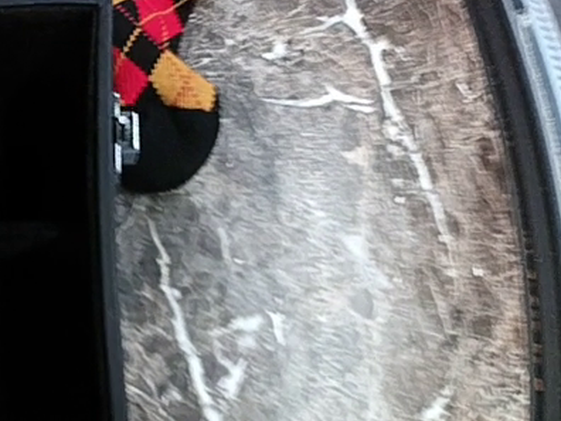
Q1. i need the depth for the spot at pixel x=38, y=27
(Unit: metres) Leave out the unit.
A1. 0.17

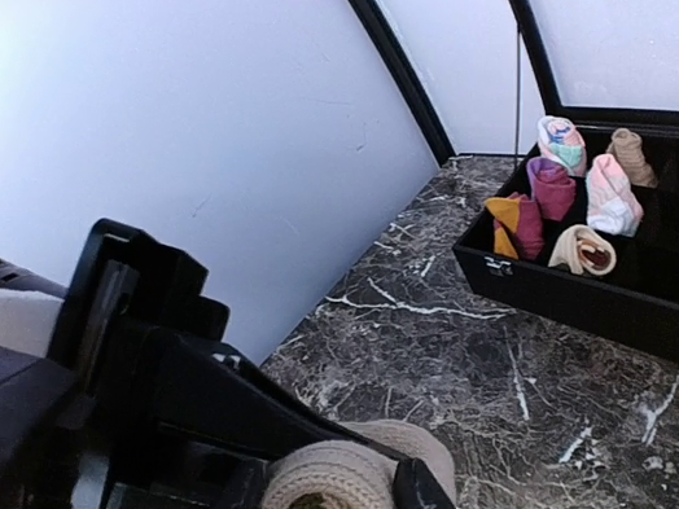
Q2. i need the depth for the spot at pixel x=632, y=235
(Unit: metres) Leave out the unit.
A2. 0.37

